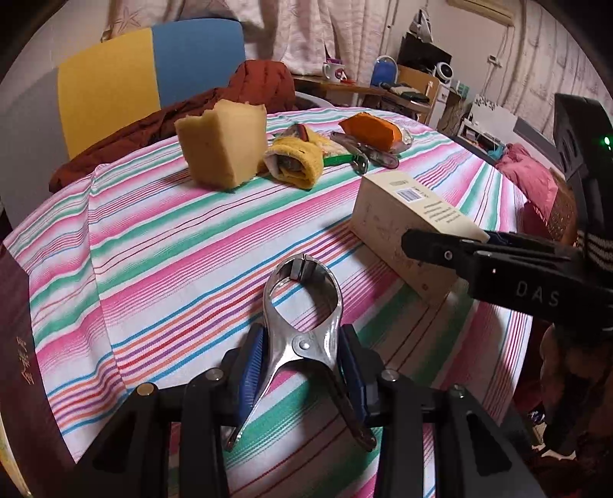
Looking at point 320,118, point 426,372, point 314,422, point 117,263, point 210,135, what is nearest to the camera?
point 314,422

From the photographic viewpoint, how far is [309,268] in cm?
14.6

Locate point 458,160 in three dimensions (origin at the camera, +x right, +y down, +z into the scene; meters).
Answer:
(0.348, -0.237, 0.395)

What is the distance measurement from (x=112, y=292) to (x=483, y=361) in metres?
0.27

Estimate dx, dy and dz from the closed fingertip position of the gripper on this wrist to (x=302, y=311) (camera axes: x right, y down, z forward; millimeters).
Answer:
(1, -8, 10)

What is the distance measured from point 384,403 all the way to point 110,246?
0.22m

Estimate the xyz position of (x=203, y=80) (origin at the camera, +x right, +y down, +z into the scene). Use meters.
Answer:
(-0.365, -0.702, 0.613)

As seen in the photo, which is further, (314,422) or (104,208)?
(104,208)

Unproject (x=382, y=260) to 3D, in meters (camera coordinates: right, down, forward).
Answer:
(0.063, -0.006, 0.175)

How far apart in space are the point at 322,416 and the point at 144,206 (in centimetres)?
23.2

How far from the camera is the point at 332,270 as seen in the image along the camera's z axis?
164 mm

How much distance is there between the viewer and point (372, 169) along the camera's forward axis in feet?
0.93

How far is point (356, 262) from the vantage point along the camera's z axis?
0.561 ft

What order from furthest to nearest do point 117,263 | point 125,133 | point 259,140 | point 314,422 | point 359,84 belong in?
1. point 359,84
2. point 125,133
3. point 259,140
4. point 117,263
5. point 314,422

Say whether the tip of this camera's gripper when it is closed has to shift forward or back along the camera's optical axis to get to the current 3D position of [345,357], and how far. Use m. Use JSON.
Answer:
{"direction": "back", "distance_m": 0.034}

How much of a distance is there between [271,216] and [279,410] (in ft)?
0.49

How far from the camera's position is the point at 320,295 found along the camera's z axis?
0.15 metres

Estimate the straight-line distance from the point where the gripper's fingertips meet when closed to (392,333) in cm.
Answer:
5.8

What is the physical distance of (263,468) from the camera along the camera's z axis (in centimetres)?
8.0

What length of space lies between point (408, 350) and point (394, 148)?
11.37 inches

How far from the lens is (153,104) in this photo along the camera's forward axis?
552 millimetres

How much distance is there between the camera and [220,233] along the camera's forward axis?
0.18m

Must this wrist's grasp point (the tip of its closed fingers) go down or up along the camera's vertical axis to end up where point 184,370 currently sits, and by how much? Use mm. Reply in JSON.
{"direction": "down", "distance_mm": 21}

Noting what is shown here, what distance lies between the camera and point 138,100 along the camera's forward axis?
50.4cm

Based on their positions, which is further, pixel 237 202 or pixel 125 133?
pixel 125 133

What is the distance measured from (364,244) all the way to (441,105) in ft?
7.80

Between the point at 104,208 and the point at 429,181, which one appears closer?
the point at 104,208
